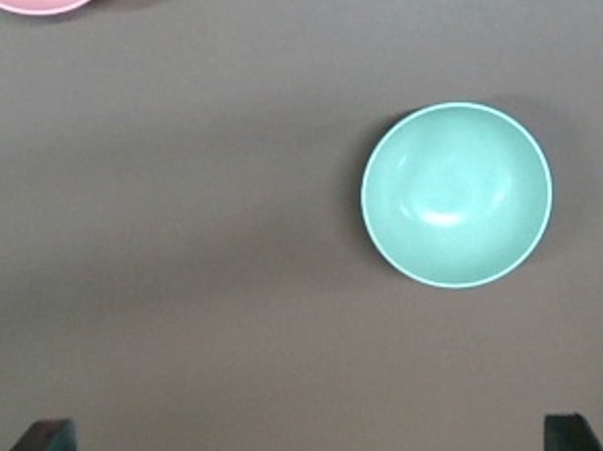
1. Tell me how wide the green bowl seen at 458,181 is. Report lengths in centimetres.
Around 14.1 centimetres
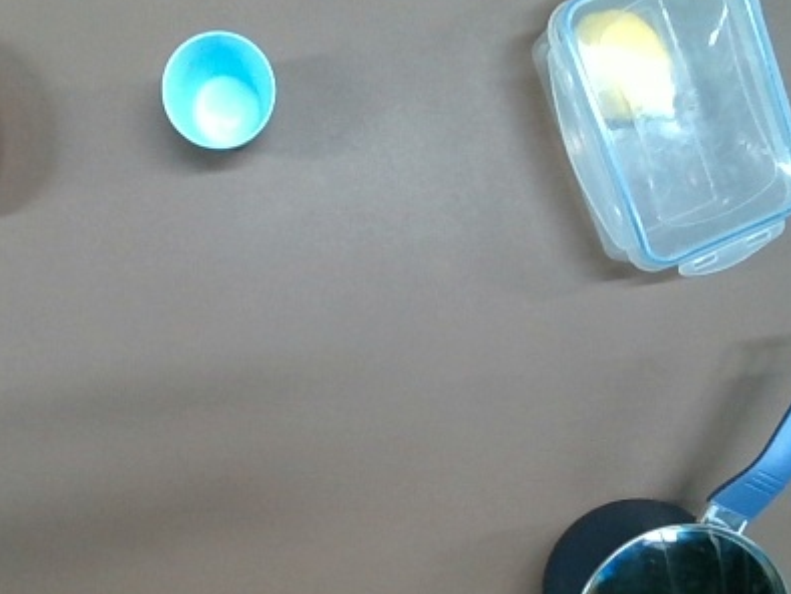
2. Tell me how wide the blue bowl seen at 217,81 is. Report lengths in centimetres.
Around 7.8 centimetres
